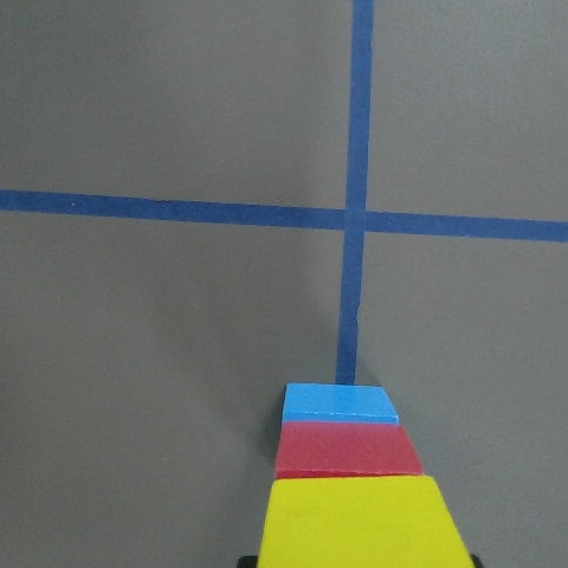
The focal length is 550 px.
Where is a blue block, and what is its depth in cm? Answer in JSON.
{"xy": [339, 404], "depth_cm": 24.2}
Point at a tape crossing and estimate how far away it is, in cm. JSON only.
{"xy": [356, 218], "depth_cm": 27.0}
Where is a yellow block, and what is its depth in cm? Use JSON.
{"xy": [356, 522], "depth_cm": 14.9}
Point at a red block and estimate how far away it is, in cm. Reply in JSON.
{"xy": [346, 450], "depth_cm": 20.0}
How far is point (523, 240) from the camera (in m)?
0.27
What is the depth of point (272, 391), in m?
0.28
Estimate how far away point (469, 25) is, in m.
0.26
